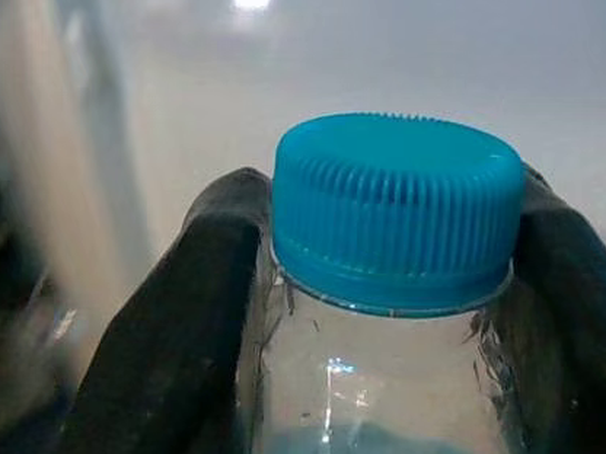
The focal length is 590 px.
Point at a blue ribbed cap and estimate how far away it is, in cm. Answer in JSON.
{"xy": [396, 208], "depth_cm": 6.3}
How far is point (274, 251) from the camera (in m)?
0.073
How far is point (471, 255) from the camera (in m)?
0.065
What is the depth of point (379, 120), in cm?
7.9
